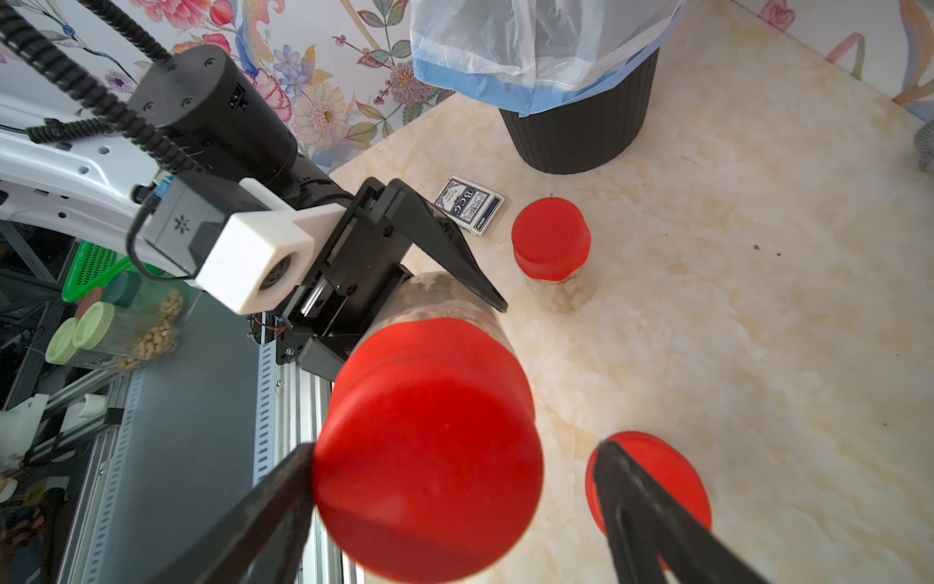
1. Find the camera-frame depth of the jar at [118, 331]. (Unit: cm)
Roughly 60.9 cm.
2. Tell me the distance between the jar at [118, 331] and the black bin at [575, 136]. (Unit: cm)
Approximately 84.3 cm.
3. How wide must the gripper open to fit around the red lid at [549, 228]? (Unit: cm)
It measures about 6.7 cm.
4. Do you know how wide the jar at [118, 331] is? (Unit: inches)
Close to 3.3 in.
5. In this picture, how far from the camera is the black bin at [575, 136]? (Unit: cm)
It's roughly 39.2 cm from the lens.
